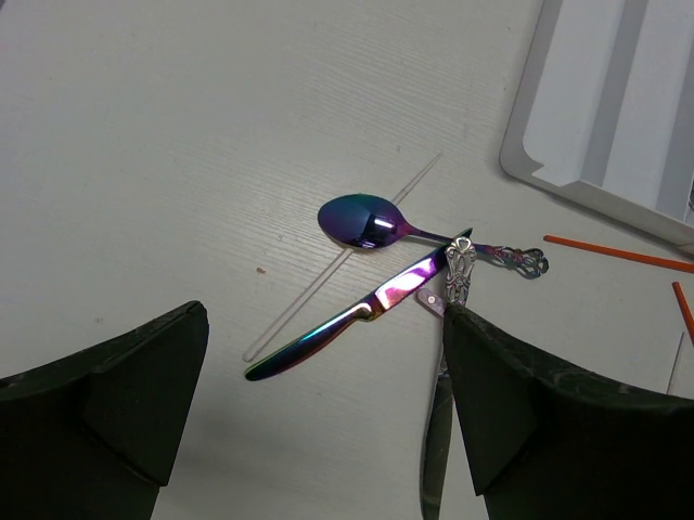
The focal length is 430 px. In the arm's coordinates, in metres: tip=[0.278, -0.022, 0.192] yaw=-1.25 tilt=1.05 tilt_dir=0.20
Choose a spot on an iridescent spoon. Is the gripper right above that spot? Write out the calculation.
Iridescent spoon: at (363, 220)
Spot straight below the gripper: (284, 322)
Offset right in the picture ≈ 0.058 m
Offset up in the picture ≈ 0.079 m
Picture right, in the arm's axes = (cos(yaw), sin(yaw)) = (cos(-1.25), sin(-1.25)) = (0.315, -0.949)
Picture up, in the arm's axes = (-sin(yaw), cos(yaw)) = (0.949, 0.315)
Move = offset right × picture right + offset up × picture up = 0.058 × (0.315, -0.949) + 0.079 × (0.949, 0.315) = (0.093, -0.030) m
New position = tip + move = (0.278, -0.022) + (0.093, -0.030) = (0.371, -0.052) m
Length of the move = √(0.093² + (-0.030)²) = 0.098 m
Lined up (within 0.02 m)? 0.098 ≥ 0.02, so no
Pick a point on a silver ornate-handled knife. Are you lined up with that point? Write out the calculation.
Silver ornate-handled knife: at (455, 271)
Spot straight below the gripper: (284, 322)
Offset right in the picture ≈ 0.138 m
Offset up in the picture ≈ 0.043 m
Picture right, in the arm's axes = (cos(yaw), sin(yaw)) = (cos(-1.25), sin(-1.25)) = (0.315, -0.949)
Picture up, in the arm's axes = (-sin(yaw), cos(yaw)) = (0.949, 0.315)
Move = offset right × picture right + offset up × picture up = 0.138 × (0.315, -0.949) + 0.043 × (0.949, 0.315) = (0.084, -0.117) m
New position = tip + move = (0.278, -0.022) + (0.084, -0.117) = (0.362, -0.139) m
Length of the move = √(0.084² + (-0.117)²) = 0.144 m
Lined up (within 0.02 m)? 0.144 ≥ 0.02, so no
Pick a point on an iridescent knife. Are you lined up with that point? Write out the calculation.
Iridescent knife: at (347, 320)
Spot straight below the gripper: (284, 322)
Offset right in the picture ≈ 0.048 m
Offset up in the picture ≈ 0.002 m
Picture right, in the arm's axes = (cos(yaw), sin(yaw)) = (cos(-1.25), sin(-1.25)) = (0.315, -0.949)
Picture up, in the arm's axes = (-sin(yaw), cos(yaw)) = (0.949, 0.315)
Move = offset right × picture right + offset up × picture up = 0.048 × (0.315, -0.949) + 0.002 × (0.949, 0.315) = (0.017, -0.045) m
New position = tip + move = (0.278, -0.022) + (0.017, -0.045) = (0.295, -0.067) m
Length of the move = √(0.017² + (-0.045)²) = 0.048 m
Lined up (within 0.02 m)? 0.048 ≥ 0.02, so no
